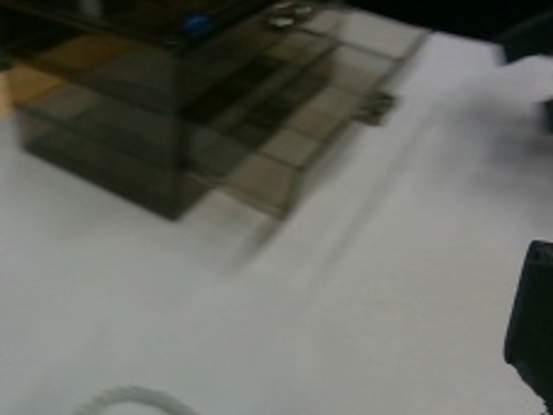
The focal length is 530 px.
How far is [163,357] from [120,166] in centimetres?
12.4

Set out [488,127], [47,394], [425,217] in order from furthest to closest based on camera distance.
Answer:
[488,127], [425,217], [47,394]

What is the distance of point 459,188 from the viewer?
367 millimetres

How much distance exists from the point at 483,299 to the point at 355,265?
6.7 cm

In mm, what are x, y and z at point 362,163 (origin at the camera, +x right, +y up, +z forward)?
(57, 29, 376)

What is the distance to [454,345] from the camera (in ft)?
0.860

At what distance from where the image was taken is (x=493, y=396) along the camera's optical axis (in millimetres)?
243

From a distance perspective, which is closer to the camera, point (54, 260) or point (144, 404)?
point (144, 404)

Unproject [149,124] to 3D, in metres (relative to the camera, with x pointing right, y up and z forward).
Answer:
(-0.068, 0.044, 0.275)

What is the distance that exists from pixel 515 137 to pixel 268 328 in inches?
10.88

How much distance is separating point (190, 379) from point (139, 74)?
15.0 cm

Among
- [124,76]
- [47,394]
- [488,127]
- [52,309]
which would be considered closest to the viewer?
[47,394]

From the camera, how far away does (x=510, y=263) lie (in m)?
0.315

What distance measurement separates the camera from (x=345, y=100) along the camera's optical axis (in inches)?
17.52

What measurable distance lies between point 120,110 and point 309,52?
17.3 centimetres

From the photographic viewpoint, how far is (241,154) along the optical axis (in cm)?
26.6

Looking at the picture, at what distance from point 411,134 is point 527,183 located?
3.33 inches

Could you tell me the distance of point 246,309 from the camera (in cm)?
26.1

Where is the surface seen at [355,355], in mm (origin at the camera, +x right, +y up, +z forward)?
(36, -69, 249)

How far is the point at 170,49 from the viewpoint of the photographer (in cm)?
24.4

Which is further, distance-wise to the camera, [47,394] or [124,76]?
[124,76]

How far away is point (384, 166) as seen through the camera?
0.378 meters

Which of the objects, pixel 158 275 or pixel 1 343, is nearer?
pixel 1 343
